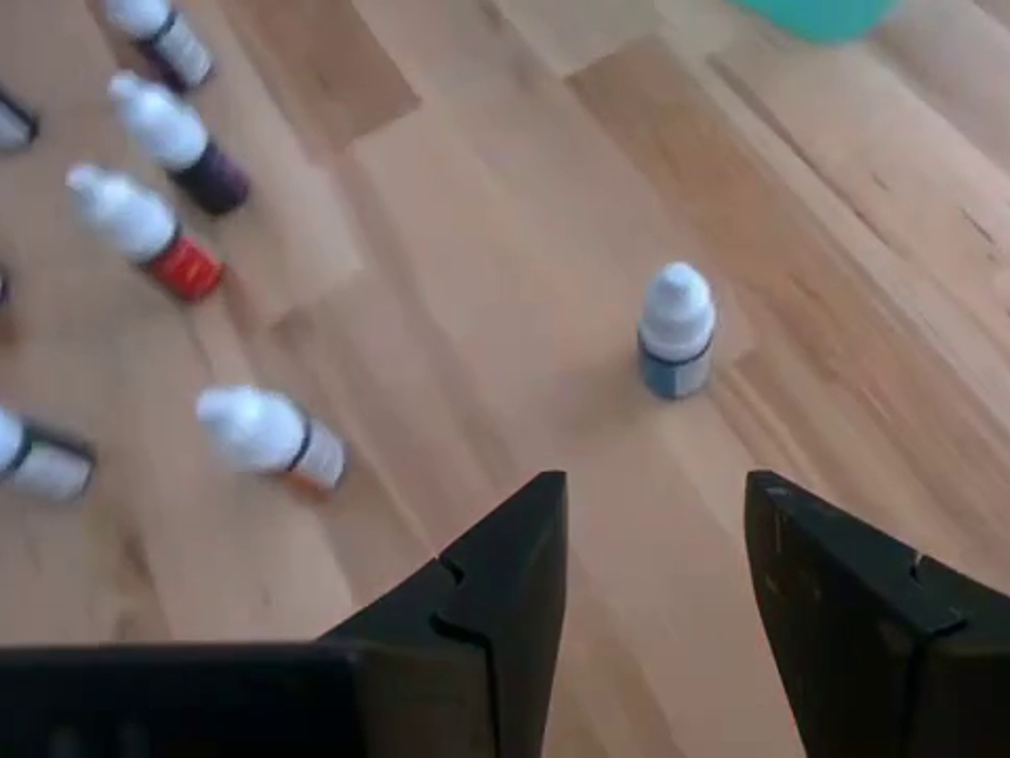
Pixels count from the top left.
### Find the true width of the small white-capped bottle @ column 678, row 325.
About 1.6 cm across.

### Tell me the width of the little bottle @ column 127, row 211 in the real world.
Around 1.7 cm across.

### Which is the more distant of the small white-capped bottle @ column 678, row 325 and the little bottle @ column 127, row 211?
The little bottle, I'd say.

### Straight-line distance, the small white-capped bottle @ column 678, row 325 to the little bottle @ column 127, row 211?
Looks like 14.7 cm.

